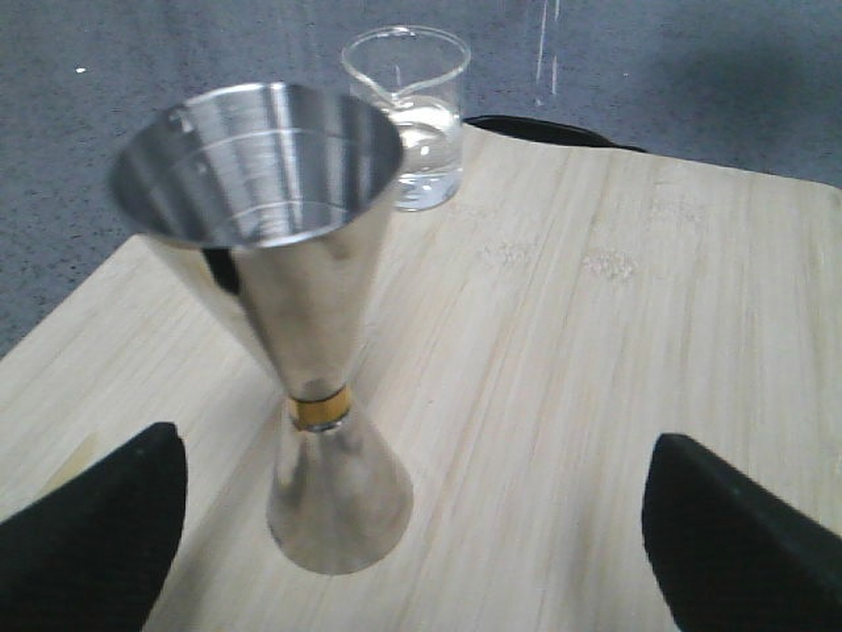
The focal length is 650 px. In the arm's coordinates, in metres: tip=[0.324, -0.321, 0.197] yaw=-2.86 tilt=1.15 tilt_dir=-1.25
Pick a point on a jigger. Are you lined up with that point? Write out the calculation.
Jigger: at (283, 317)
Where the gripper would land if it went straight down: (431, 612)
Error right in the picture ≈ -0.021 m
Error up in the picture ≈ 0.013 m
Picture right, in the arm's axes = (cos(yaw), sin(yaw)) = (cos(-2.86), sin(-2.86)) = (-0.961, -0.278)
Picture up, in the arm's axes = (-sin(yaw), cos(yaw)) = (0.278, -0.961)
Move = error right * picture right + error up * picture up = -0.021 * (-0.961, -0.278) + 0.013 * (0.278, -0.961) = (0.024, -0.007) m
New position = tip + move = (0.324, -0.321) + (0.024, -0.007) = (0.348, -0.328) m
Distance to move = sqrt(0.024^2 + (-0.007)^2) = 0.025 m
Lined up (within 0.02 m)? 0.025 >= 0.02, so no
